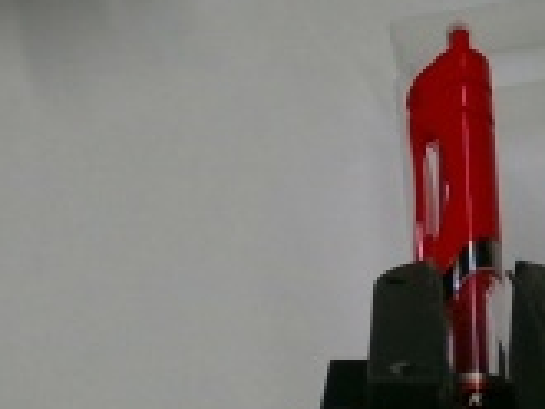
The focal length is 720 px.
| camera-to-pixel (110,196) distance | 0.269 meters. |
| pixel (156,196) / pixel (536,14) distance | 0.154 meters. |
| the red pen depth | 0.097 meters. |
